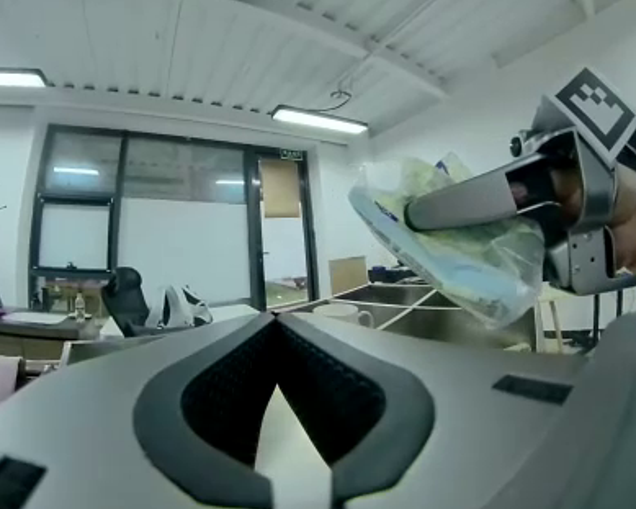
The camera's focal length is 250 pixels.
What distance separates the spot at (326,71) from the camera? Round it.

2.2 m

Assess if the spot at (483,169) is at a larger distance from the camera than the spot at (434,45). Yes or no?

yes

When you look at this photo, can you tell me which of the two, the spot at (265,63) or the spot at (396,290), is positioned farther away from the camera that took it?

the spot at (265,63)

What's the depth to the spot at (403,38)? Round it.

1.8 m

how far away is the spot at (311,182) from the spot at (403,38)
Round it.

2.3 m

camera to the spot at (311,182) distance pls
Round it.

3.7 m

How far is it from the spot at (434,45) over to the spot at (265,63)? Round it.

1.8 m

